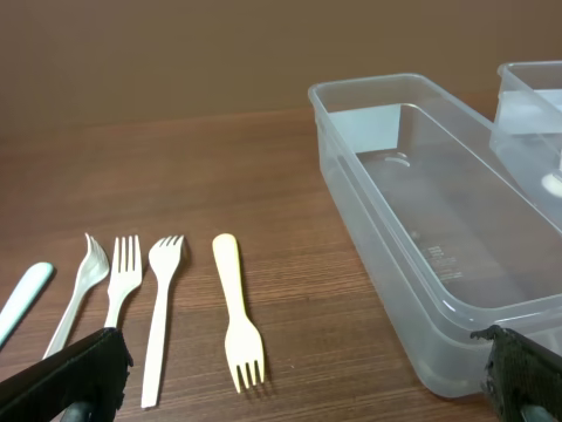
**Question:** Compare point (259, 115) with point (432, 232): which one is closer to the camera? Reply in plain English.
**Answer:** I'd say point (432, 232).

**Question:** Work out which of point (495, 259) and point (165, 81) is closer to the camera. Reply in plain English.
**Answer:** The closer one is point (495, 259).

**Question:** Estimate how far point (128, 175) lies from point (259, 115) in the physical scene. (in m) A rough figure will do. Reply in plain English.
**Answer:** Estimated: 0.22m.

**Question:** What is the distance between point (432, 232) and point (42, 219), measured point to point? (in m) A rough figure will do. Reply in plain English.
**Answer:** Somewhere around 0.40m.

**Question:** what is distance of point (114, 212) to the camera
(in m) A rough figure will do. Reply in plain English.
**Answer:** 0.42m.

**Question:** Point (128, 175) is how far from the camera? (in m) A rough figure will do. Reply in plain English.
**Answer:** 0.48m.

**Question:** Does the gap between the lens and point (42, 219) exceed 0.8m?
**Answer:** no

